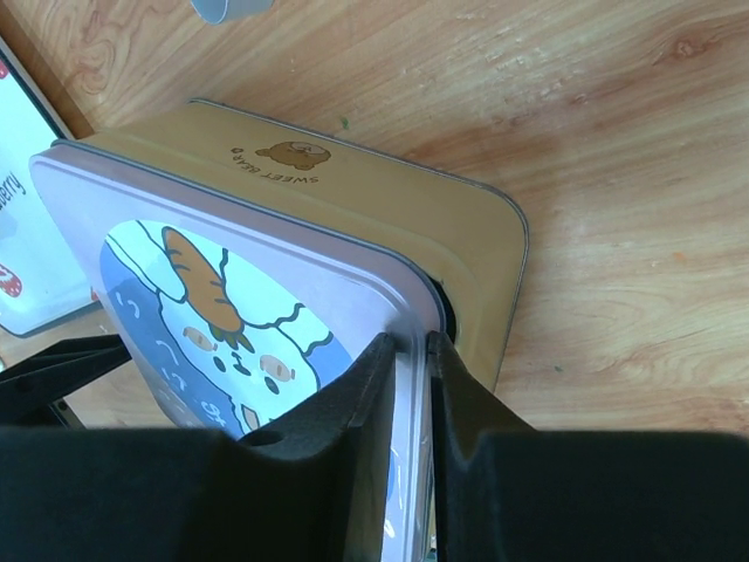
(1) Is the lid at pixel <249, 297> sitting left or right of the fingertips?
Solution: left
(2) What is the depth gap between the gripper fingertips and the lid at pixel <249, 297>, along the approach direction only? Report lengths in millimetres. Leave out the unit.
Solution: 24
